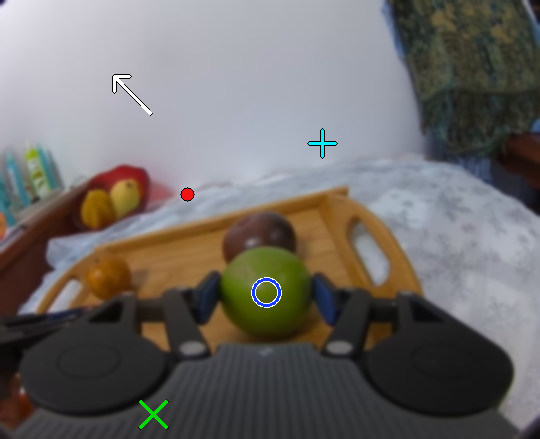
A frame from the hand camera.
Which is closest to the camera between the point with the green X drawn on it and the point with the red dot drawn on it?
The point with the green X drawn on it.
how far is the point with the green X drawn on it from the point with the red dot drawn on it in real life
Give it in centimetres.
About 57.6 centimeters.
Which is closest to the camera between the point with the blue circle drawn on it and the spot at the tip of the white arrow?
The point with the blue circle drawn on it.
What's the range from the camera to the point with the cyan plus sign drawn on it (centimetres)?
About 59.8 centimeters.
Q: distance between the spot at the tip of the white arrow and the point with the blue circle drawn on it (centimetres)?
About 72.2 centimeters.
